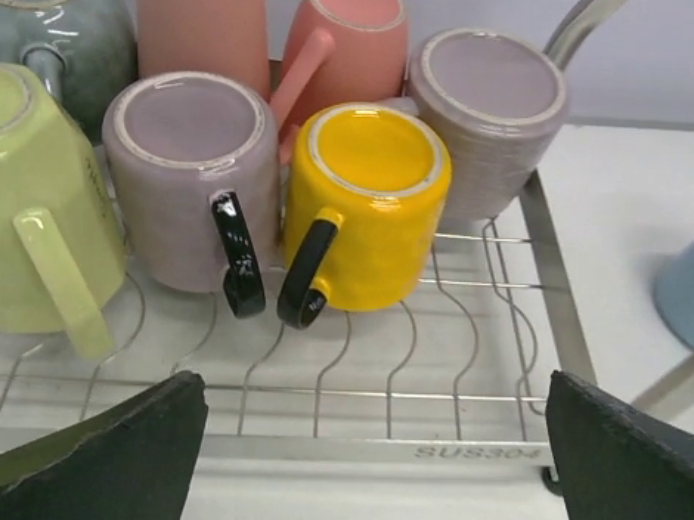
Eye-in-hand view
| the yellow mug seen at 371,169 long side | 0.113 meters. |
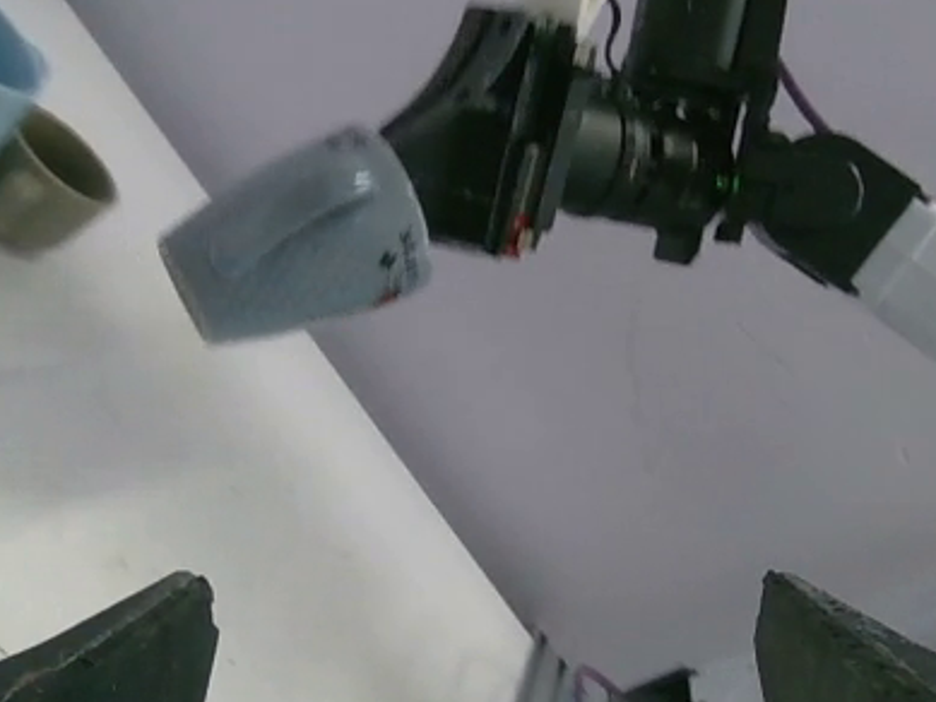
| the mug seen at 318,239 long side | 0.091 meters. |
